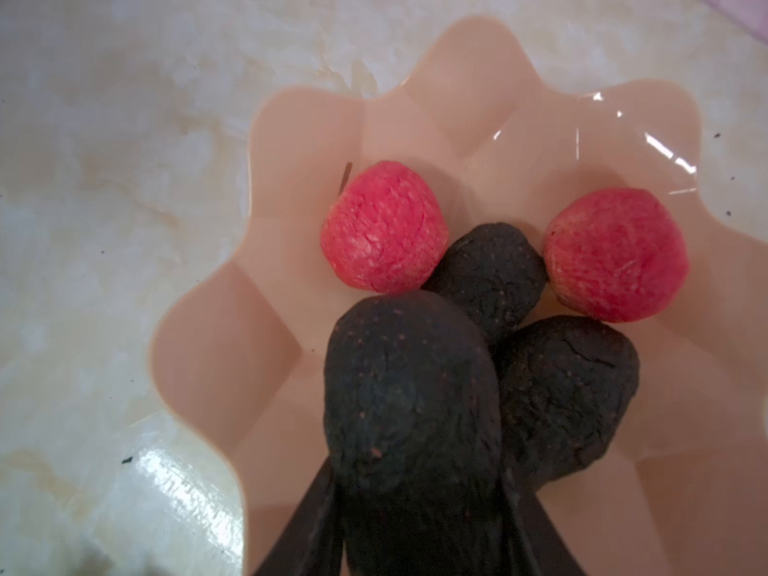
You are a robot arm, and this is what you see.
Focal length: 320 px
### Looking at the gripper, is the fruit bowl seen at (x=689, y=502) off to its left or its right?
The fruit bowl seen at (x=689, y=502)? right.

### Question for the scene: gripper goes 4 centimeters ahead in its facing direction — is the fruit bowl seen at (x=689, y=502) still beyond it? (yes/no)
no

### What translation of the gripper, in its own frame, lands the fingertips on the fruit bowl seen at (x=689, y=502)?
Move the gripper 11.9 centimeters right, 5.2 centimeters down and 2.1 centimeters forward.

